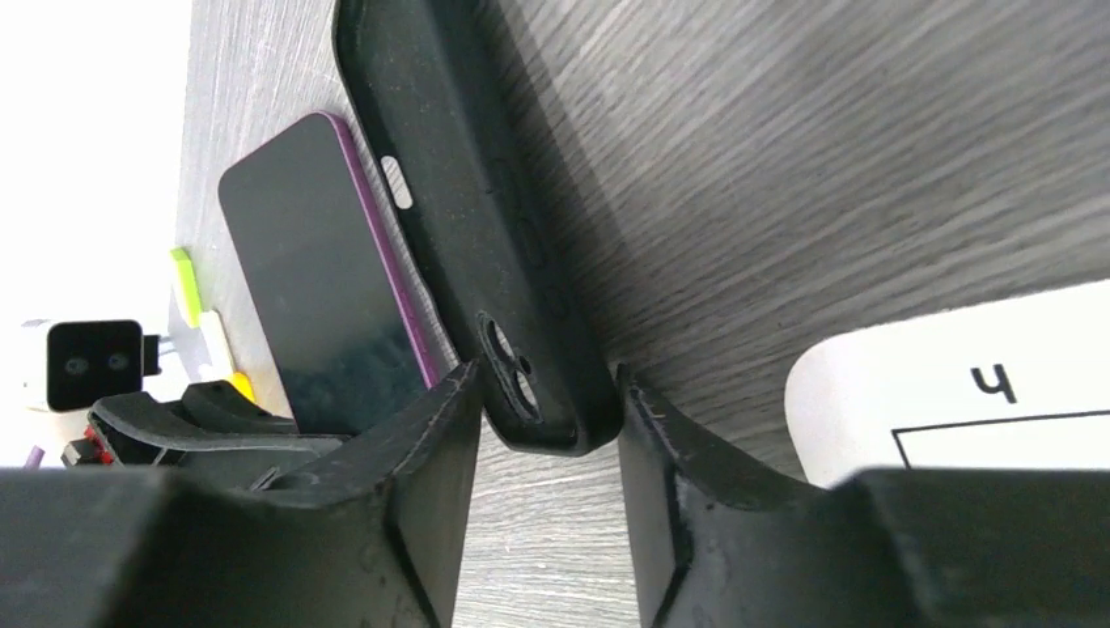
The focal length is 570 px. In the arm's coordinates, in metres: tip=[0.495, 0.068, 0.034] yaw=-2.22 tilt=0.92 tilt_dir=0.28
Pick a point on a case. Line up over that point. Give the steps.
Case: at (484, 223)
Going straight down, the gripper lands at: (557, 375)
Gap right in the image ≈ -0.029 m
Gap up in the image ≈ 0.035 m
Image right, in the arm's axes = (cos(yaw), sin(yaw)) = (cos(-2.22), sin(-2.22)) = (-0.605, -0.797)
Image up, in the arm's axes = (-sin(yaw), cos(yaw)) = (0.797, -0.605)
Move = gap right × image right + gap up × image up = -0.029 × (-0.605, -0.797) + 0.035 × (0.797, -0.605) = (0.045, 0.002) m
Goal = tip + move = (0.495, 0.068) + (0.045, 0.002) = (0.540, 0.070) m
Length of the move = √(0.045² + 0.002²) = 0.045 m
Lined up before moving (within 0.02 m)? 0.045 ≥ 0.02, so no
